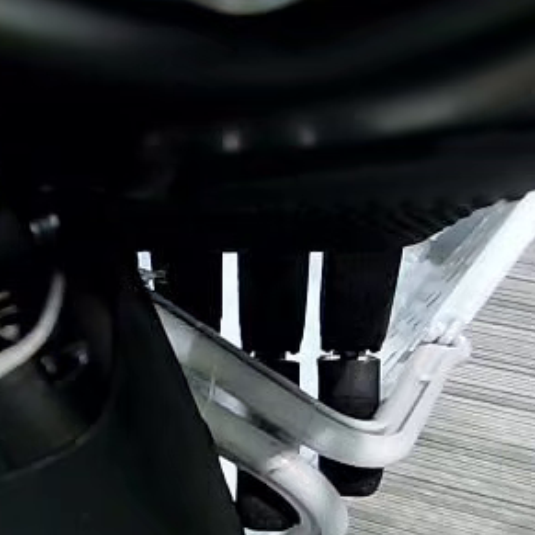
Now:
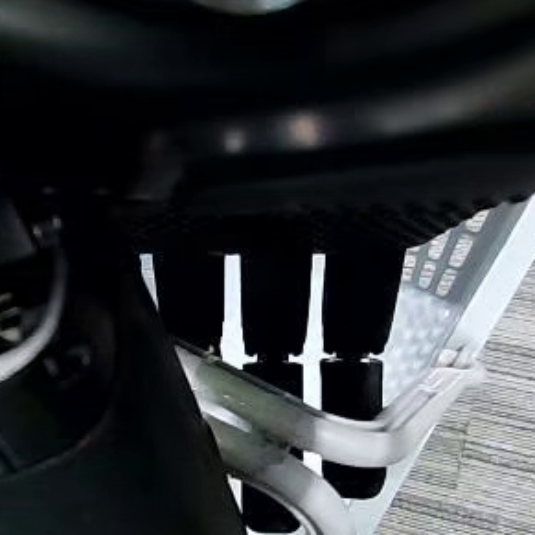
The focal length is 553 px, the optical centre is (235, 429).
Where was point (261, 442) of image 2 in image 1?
on the gripper
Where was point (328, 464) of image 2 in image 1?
on the gripper
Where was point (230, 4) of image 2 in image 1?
on the gripper
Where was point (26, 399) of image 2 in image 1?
on the gripper
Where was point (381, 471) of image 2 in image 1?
on the gripper
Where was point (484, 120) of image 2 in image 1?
on the gripper
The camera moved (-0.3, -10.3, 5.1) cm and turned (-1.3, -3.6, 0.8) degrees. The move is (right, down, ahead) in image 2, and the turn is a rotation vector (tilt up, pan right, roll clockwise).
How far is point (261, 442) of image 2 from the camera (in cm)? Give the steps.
In image 1: it moves with the camera, so can't triangulate
Estimated depth ≈ 10.1 cm
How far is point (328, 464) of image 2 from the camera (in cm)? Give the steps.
In image 1: it moves with the camera, so can't triangulate
Estimated depth ≈ 11.1 cm
